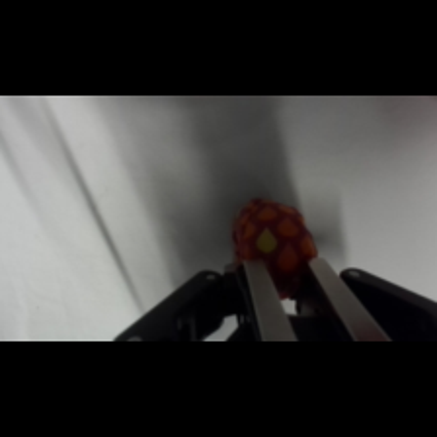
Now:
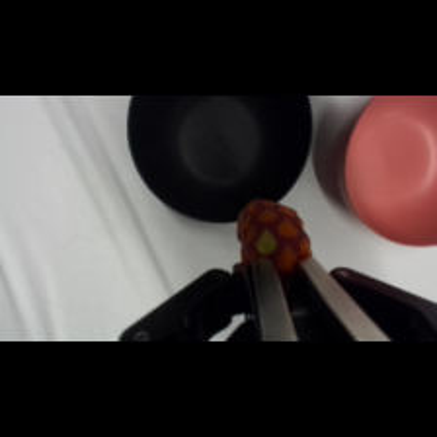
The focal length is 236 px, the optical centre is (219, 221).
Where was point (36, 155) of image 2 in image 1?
out of view
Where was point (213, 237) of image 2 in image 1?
[142, 120]
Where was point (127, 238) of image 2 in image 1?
out of view
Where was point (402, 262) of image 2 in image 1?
out of view
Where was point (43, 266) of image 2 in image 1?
out of view
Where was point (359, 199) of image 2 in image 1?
out of view
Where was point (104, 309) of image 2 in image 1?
out of view
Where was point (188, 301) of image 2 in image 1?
on the gripper
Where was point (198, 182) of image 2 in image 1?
out of view
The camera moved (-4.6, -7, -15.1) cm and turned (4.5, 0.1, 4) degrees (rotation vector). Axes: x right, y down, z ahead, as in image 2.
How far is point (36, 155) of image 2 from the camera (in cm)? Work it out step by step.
In image 1: out of view, so can't triangulate
Depth by eye ≈ 28.7 cm
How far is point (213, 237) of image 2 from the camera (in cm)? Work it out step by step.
In image 1: (142, 120)
Lens distortion: small
Without the rotation = (142, 120) rotated by (-4.5, -0.1, -4) degrees = (138, 147)
Parallax in y = 147 - 237 = -90 px
Pixels from centre = 147 - 221 = -74 px
Depth = (focal length × move down - pixels from centre × move ahead) / parallax = (236 × (-7) - (-74) × (-15.1)) / (-90) = (-1652 - 1117.4) / (-90) = -2769.4 / (-90) = 30.8 cm
